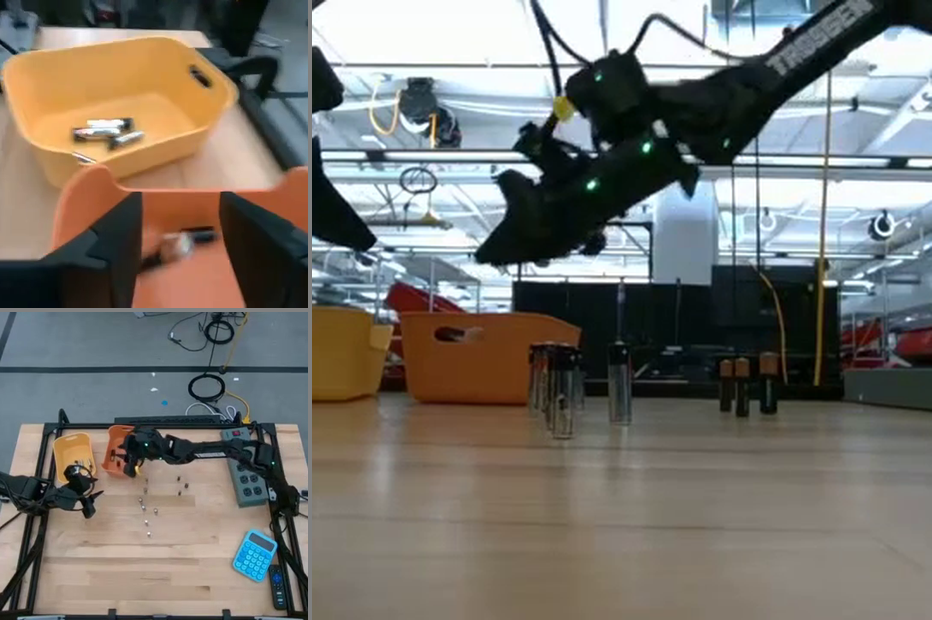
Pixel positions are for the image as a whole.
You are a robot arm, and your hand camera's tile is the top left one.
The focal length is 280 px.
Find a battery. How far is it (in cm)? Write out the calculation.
Location: (180, 242)
Endpoints: (172, 233), (181, 259)
Size in pixels = sqrt((181 - 172)^2 + (259 - 233)^2) = 28 px
Actual size ≈ 2.2 cm
Depth = focal length * actual size / size in pixels = 280 * 2.2 / 28 = 22.0 cm
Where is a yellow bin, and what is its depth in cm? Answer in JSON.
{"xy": [112, 95], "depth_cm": 35.2}
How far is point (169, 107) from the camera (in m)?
0.361
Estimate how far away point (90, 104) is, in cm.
34.0
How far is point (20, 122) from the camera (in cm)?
21.4
